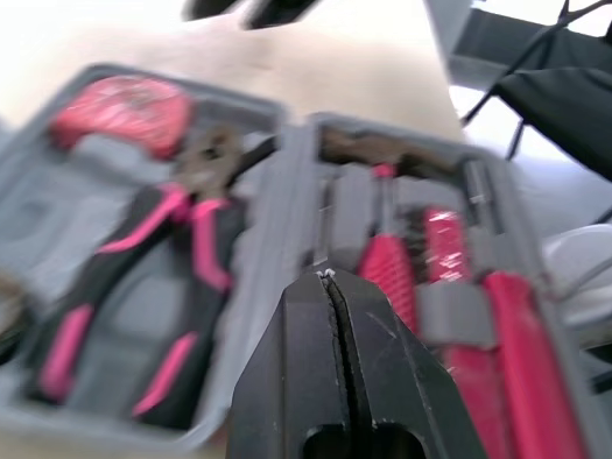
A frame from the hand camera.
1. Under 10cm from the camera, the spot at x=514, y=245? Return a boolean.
False
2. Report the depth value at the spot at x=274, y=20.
~28.7cm
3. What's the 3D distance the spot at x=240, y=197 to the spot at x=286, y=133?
~5.4cm
